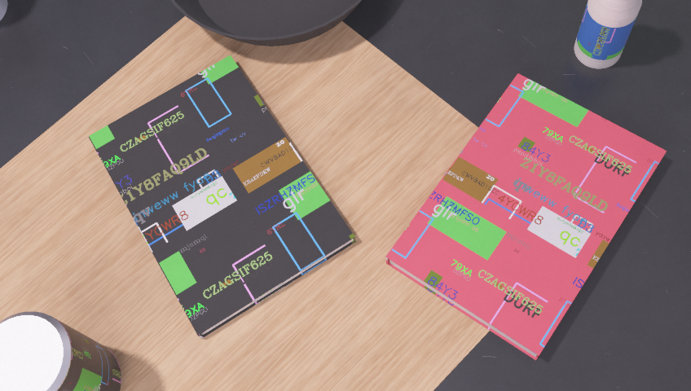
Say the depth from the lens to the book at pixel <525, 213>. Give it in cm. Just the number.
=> 65.6
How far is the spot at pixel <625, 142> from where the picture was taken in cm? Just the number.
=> 67.3
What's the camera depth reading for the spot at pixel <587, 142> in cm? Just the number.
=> 67.7
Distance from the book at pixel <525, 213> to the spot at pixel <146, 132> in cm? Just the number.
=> 36.3
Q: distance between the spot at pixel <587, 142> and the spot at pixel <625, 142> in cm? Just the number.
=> 3.3
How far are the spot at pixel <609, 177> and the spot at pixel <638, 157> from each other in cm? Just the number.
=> 3.3
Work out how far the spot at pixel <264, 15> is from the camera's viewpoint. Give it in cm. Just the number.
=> 78.5
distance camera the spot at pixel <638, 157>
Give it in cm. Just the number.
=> 66.7
